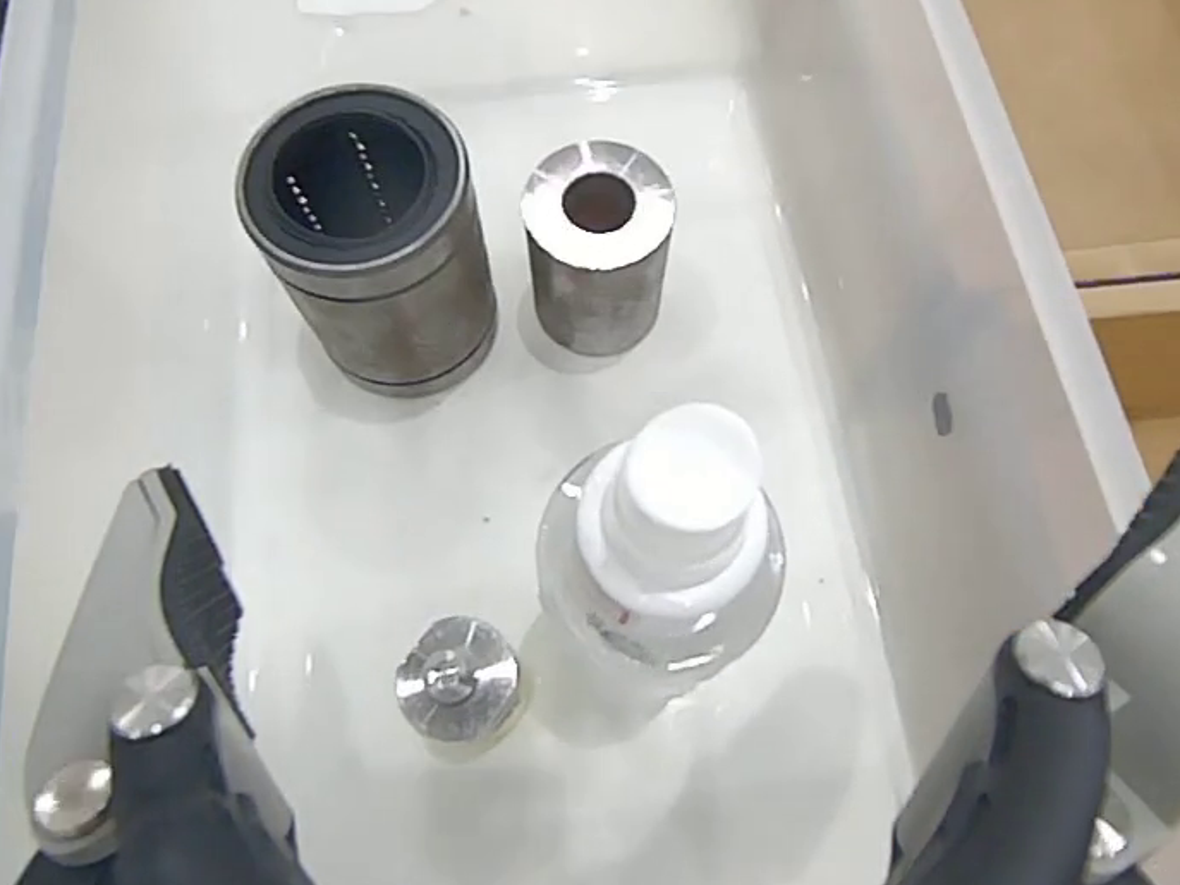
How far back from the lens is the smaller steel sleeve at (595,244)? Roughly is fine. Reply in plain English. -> The camera sees the smaller steel sleeve at (595,244) at a depth of 20 centimetres.
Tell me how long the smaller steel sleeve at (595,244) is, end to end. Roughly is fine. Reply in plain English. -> From one end to the other, the smaller steel sleeve at (595,244) is roughly 6 centimetres.
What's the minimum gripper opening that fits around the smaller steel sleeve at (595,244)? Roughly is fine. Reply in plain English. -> To grasp the smaller steel sleeve at (595,244), the gripper must open about 3 centimetres.
